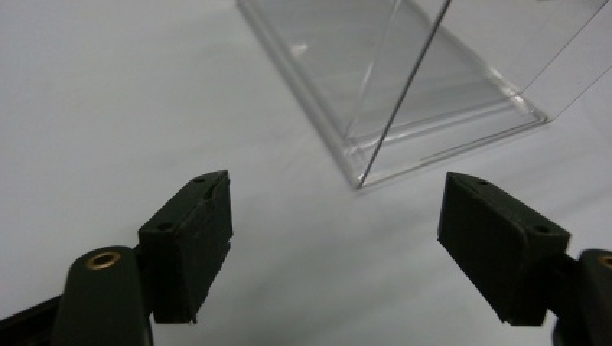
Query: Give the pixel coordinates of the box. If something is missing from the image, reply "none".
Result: column 433, row 80
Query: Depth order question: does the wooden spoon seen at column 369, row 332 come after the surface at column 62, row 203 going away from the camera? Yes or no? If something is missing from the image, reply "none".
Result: none
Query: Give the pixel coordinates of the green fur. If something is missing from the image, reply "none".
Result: none
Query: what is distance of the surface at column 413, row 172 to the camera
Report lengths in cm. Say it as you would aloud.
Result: seventeen centimetres
